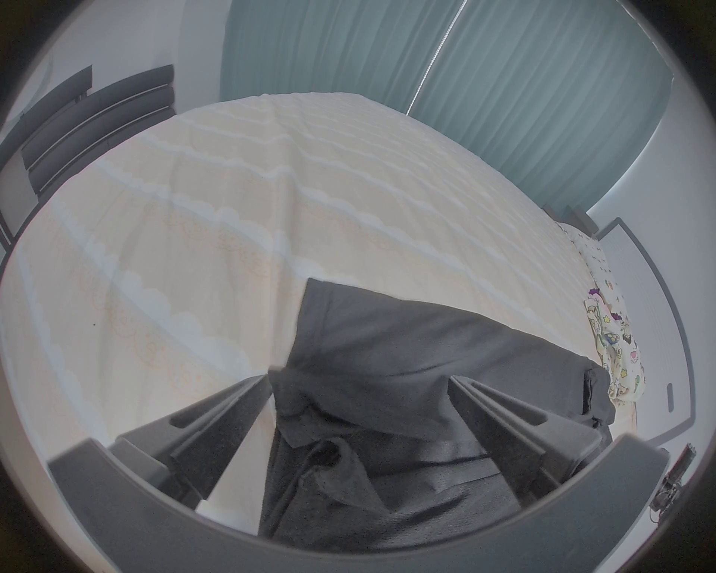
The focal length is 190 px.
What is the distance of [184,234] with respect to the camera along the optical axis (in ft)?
0.347

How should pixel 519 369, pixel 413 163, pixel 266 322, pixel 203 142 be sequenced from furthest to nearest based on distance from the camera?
pixel 413 163
pixel 203 142
pixel 519 369
pixel 266 322

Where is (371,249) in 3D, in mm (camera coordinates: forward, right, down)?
(153, 11, -30)

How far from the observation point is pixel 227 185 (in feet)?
0.470

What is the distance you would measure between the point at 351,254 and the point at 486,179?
25.30 inches

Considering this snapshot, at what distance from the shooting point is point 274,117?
0.838ft

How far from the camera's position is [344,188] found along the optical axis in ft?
0.607

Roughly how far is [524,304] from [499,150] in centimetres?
150.0

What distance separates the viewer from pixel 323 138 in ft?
0.831

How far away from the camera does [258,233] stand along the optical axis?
126mm

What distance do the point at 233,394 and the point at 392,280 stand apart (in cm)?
12.0

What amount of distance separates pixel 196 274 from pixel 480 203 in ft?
1.414

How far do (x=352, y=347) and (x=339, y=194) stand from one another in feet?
0.478

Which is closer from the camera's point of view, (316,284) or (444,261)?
(316,284)

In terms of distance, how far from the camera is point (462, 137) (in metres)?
1.026

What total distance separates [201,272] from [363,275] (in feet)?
0.347

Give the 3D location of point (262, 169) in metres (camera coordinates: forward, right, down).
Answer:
(0.168, -0.097, -0.119)

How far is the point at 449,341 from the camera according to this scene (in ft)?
0.408

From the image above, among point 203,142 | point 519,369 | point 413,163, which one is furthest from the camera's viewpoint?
point 413,163

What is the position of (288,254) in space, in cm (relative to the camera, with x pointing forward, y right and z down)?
(12.3, -4.5, -2.1)

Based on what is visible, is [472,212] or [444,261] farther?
[472,212]

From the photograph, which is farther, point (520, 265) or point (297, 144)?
point (520, 265)

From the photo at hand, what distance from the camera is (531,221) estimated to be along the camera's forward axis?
48.9cm
